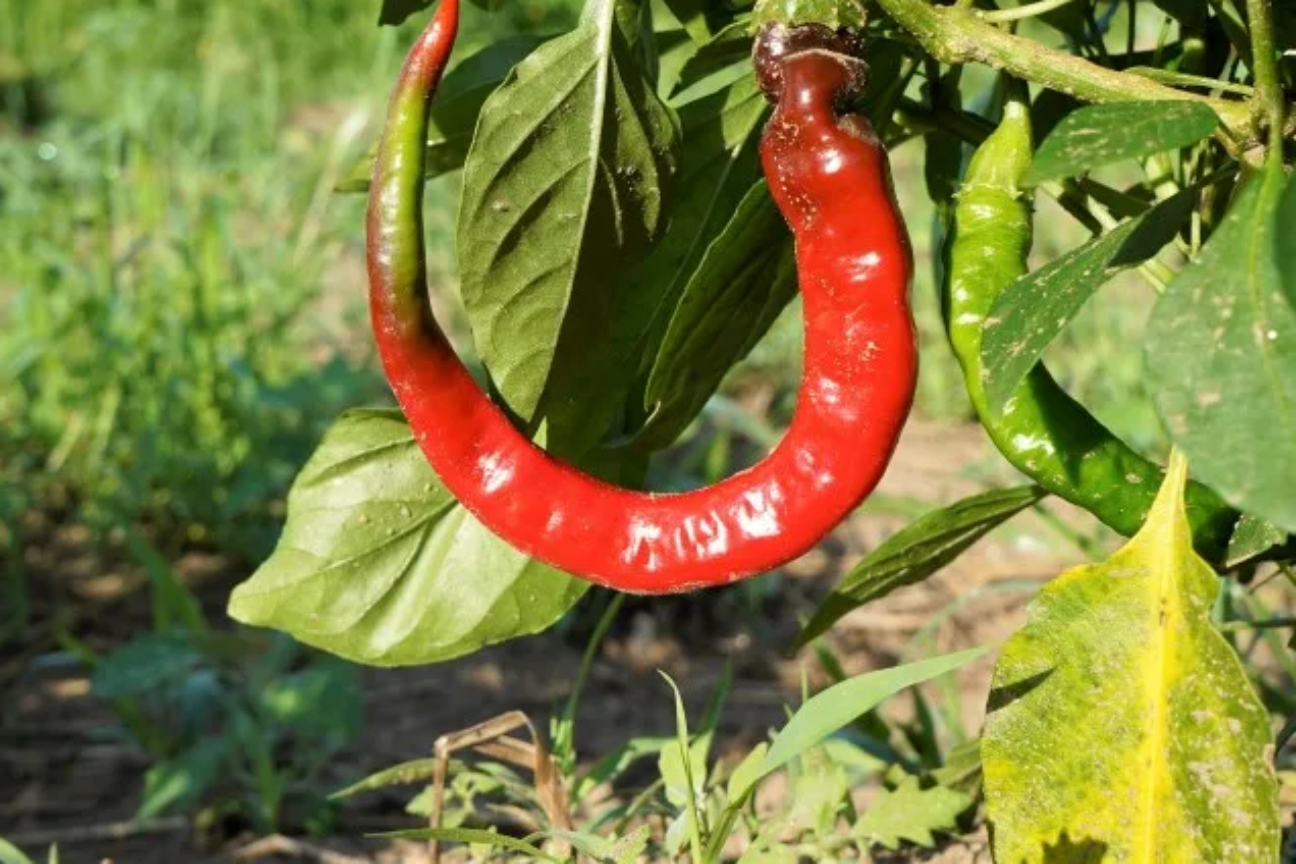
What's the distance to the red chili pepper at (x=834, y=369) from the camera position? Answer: The red chili pepper at (x=834, y=369) lies at roughly 31.7 centimetres from the camera.
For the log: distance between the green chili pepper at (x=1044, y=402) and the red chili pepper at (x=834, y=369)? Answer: A straight line from the green chili pepper at (x=1044, y=402) to the red chili pepper at (x=834, y=369) would be 3.0 centimetres long.
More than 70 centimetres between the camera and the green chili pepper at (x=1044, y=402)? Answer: no
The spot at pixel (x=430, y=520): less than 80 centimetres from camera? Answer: yes
